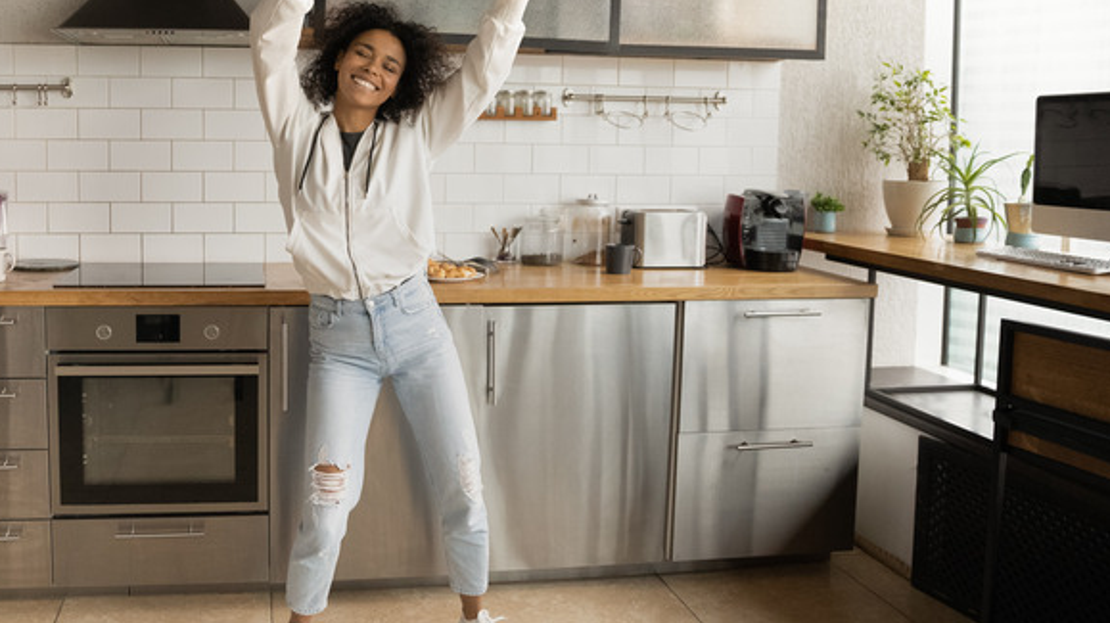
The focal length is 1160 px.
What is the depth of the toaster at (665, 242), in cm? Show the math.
Edge pixels: (633, 237), (707, 237)
Real size ~ 22.4 cm
Size in the image = 707 - 633 = 74 px
Depth = focal length * real size / size in the image = 1160 * 22.4 / 74 = 351.1 cm
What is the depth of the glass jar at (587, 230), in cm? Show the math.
Edge pixels: (590, 194), (589, 266)
Real size ~ 23.0 cm
Size in the image = sqrt((590 - 589)**2 + (266 - 194)**2) = 72 px
Depth = focal length * real size / size in the image = 1160 * 23.0 / 72 = 370.6 cm
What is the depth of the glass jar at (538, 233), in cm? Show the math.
Edge pixels: (545, 207), (545, 265)
Real size ~ 18.3 cm
Size in the image = 265 - 207 = 58 px
Depth = focal length * real size / size in the image = 1160 * 18.3 / 58 = 366.0 cm
